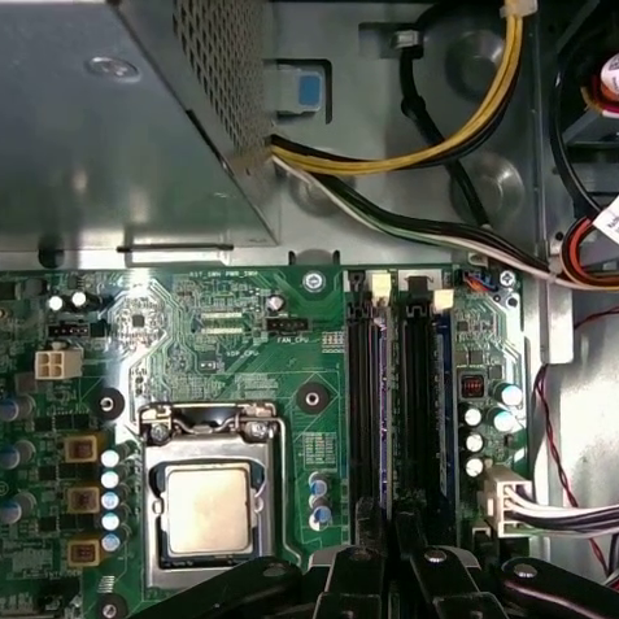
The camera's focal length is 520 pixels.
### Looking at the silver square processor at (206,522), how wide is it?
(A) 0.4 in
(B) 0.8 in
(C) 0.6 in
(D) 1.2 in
(D) 1.2 in

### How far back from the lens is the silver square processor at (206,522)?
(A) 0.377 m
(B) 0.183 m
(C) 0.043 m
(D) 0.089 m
(B) 0.183 m

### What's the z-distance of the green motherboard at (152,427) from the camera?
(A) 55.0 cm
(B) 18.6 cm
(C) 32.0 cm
(B) 18.6 cm

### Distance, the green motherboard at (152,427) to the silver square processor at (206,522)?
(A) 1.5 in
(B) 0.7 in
(A) 1.5 in

